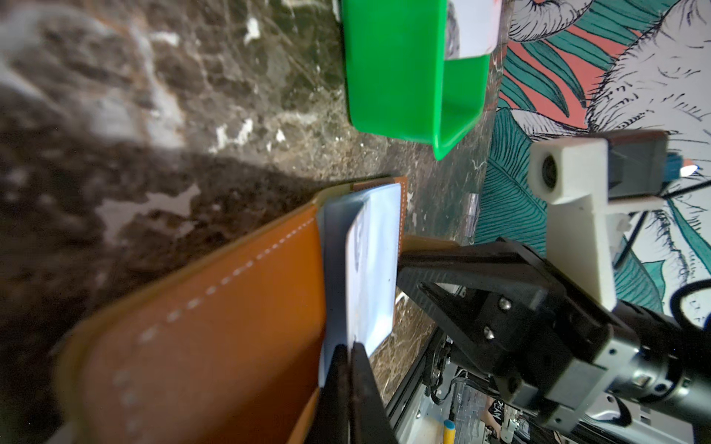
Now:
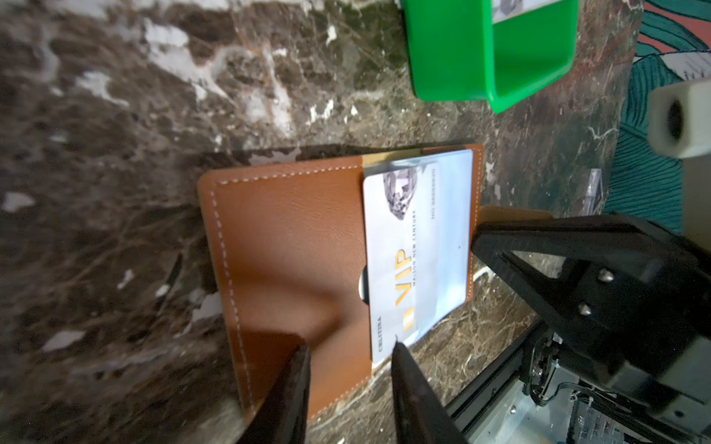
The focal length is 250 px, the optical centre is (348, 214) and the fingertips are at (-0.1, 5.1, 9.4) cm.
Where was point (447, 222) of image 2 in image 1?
[379, 257]
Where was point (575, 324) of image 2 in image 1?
[483, 348]
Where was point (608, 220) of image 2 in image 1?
[501, 248]
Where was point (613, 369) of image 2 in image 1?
[513, 387]
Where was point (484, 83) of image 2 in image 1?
[431, 131]
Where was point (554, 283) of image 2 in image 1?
[460, 305]
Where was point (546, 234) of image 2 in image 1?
[459, 267]
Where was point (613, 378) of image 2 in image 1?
[512, 395]
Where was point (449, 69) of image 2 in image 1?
[393, 106]
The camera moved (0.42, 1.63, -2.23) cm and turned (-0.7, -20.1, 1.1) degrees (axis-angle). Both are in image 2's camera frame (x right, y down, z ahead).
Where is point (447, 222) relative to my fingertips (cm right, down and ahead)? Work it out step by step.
In image 1: (379, 257)
Lens distortion: small
With the camera's turn undone = (379, 257) rotated by (0.7, 20.1, -1.1) degrees = (477, 257)
Parallax in y = 257 − 222 = 35 px
Pixels from centre = 257 − 214 = 43 px
Depth = (focal length × move down − pixels from centre × move ahead) ÷ parallax = (250 × 1.63 − 43 × (-2.23)) ÷ 35 = (407.5 − (-95.89)) ÷ 35 = 503.39 ÷ 35 = 14.4 cm
Right of the camera = (x − centre x) × depth ÷ focal length = (447 − 348) × 14.4 ÷ 250 = 5.7 cm
Down from the camera = (y − centre y) × depth ÷ focal length = (222 − 214) × 14.4 ÷ 250 = 0.5 cm
Offset = (right, down, depth) − fingertips = (5.7, 0.5, 14.4) − (-0.1, 5.1, 9.4) = (5.8, -4.6, 5.0) cm
Between the fingers? no
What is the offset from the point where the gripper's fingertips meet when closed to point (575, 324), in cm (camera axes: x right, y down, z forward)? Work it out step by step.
In image 1: (483, 348)
Lens distortion: small
With the camera's turn undone = (483, 348) rotated by (0.7, 20.1, -1.1) degrees = (632, 383)
Parallax in y = 383 − 324 = 59 px
Pixels from centre = 383 − 214 = 169 px
Depth = (focal length × move down − pixels from centre × move ahead) ÷ parallax = (250 × 1.63 − 169 × (-2.23)) ÷ 59 = (407.5 − (-376.87)) ÷ 59 = 784.37 ÷ 59 = 13.3 cm
Right of the camera ≈ 12.2 cm
Down from the camera ≈ 5.5 cm
Offset = (right, down, depth) − fingertips = (12.2, 5.5, 13.3) − (-0.1, 5.1, 9.4) = (12.3, 0.4, 3.9) cm
Between the fingers? no
